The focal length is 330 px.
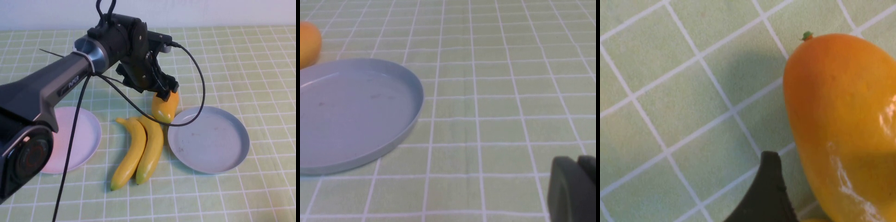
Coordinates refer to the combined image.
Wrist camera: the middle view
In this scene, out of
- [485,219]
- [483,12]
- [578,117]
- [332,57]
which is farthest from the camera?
[483,12]

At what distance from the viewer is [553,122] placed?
0.35 metres

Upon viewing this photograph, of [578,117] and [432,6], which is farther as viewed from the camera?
[432,6]

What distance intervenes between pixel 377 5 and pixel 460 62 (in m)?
0.27

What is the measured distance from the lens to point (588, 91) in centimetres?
38.8

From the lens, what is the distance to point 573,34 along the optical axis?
1.636 ft

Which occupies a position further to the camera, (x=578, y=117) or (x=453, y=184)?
(x=578, y=117)

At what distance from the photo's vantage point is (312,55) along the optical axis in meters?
0.46

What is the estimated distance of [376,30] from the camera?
1.797 ft

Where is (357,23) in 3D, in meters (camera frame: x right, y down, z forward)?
(-0.154, -0.150, 0.576)

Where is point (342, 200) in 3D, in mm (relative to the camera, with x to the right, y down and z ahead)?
(-91, 78, 288)

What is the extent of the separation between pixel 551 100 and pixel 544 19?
0.702 feet

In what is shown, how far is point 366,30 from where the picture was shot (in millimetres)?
550

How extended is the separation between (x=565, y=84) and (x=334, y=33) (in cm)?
37.2

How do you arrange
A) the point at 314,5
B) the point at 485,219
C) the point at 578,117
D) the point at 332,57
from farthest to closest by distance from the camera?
1. the point at 314,5
2. the point at 332,57
3. the point at 578,117
4. the point at 485,219

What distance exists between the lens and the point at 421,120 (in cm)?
36.4

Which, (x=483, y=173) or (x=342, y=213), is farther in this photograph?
(x=483, y=173)

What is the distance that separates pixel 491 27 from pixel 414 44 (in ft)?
0.41

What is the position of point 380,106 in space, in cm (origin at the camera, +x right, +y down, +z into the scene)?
(-7.8, -0.5, 38.1)

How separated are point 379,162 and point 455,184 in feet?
0.26

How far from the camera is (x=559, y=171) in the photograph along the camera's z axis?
10.4 cm

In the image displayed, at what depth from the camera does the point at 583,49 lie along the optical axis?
0.46 meters

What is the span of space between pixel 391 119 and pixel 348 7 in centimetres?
36.2
